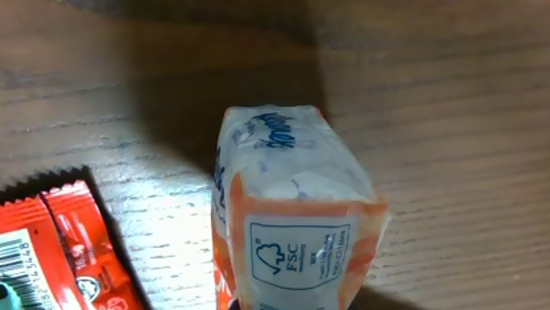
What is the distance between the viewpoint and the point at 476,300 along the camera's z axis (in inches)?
5.47

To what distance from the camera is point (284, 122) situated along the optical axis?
9.9cm

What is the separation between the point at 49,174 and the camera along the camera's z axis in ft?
0.365

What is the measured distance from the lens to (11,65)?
10.1 centimetres

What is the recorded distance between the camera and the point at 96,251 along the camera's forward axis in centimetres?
11.4

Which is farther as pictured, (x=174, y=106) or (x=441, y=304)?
(x=441, y=304)

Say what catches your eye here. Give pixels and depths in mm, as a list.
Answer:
- red snack bar (67, 286): 112 mm
- orange-and-white tissue pack (297, 224): 71 mm

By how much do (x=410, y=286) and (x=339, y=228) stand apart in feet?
0.249

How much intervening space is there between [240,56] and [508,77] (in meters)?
0.071

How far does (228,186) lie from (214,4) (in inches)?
1.80

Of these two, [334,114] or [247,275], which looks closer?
[247,275]

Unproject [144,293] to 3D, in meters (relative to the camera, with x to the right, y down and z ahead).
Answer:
(-0.039, 0.041, 0.126)

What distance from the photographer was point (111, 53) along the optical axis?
10.3cm

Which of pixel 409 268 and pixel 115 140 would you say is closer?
pixel 115 140

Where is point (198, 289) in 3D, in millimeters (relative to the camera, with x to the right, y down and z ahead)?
(-23, 41, 127)

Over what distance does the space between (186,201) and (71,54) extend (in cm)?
4.5

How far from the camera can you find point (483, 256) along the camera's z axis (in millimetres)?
133

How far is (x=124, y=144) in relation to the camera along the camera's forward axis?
11.0 cm
